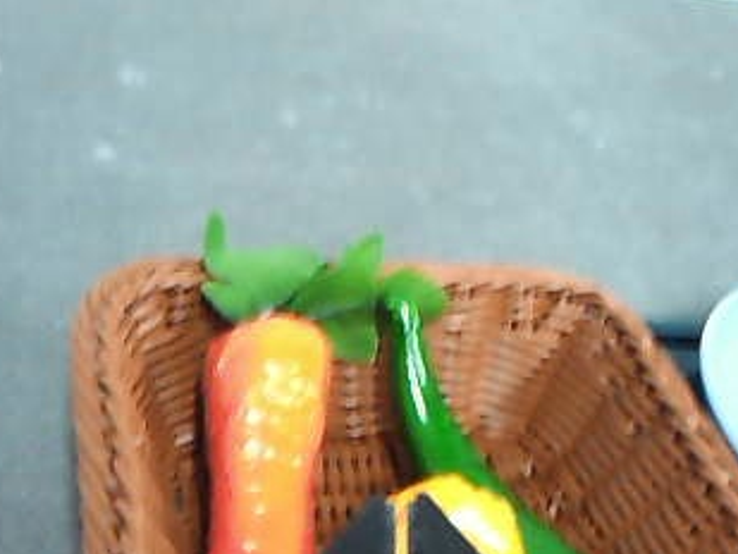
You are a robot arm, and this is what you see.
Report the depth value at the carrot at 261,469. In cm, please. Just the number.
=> 30.5
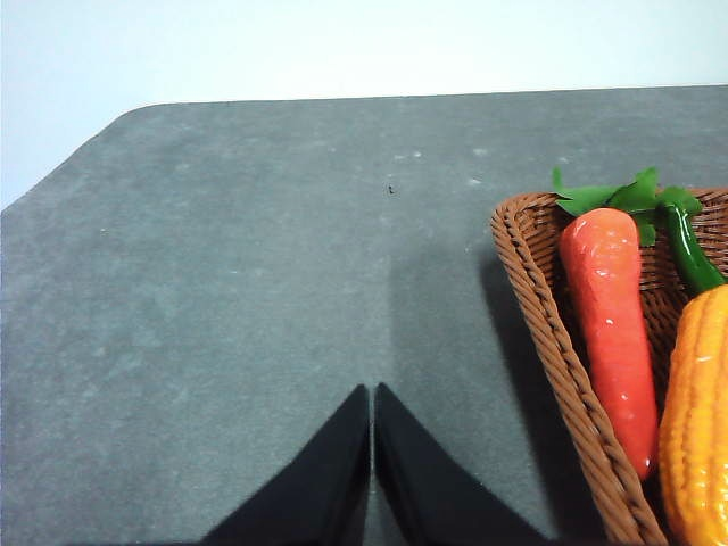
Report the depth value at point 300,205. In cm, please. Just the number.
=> 45.6
